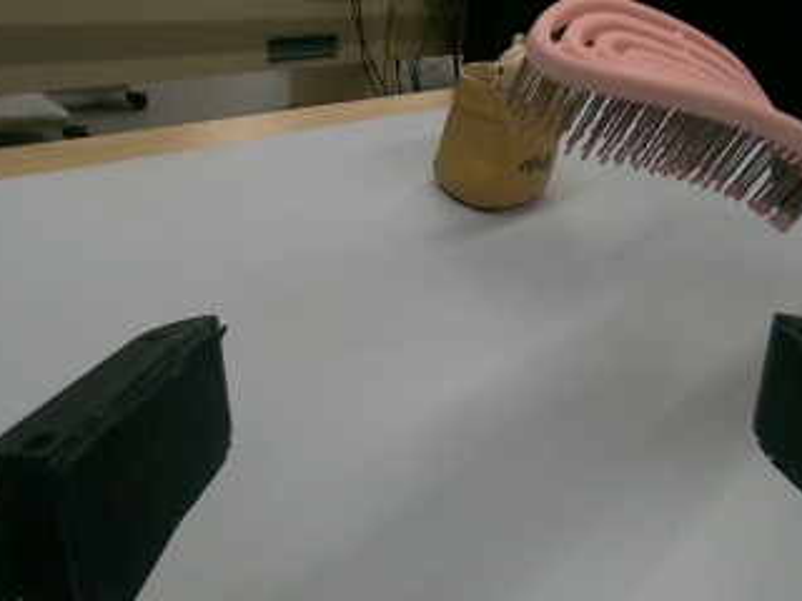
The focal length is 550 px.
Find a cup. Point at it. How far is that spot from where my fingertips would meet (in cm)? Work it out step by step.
Where the fingertips would meet: pixel (480, 336), depth ≈ 11.4 cm
Cup: pixel (497, 141), depth ≈ 33.5 cm
Ahead = object depth − fingertip depth = 33.5 − 11.4 = 22.1 cm
Right of the fingertips ≈ 2.9 cm
Down from the fingertips ≈ -10.6 cm
Straight-line distance = √(ahead² + right² + down²) = √(22.1² + 2.9² + (-10.6)²) = 24.7 cm
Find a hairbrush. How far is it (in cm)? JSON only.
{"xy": [665, 86], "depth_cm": 13.8}
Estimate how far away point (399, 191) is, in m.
0.372
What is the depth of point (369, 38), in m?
1.592
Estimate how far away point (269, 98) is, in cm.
215.4
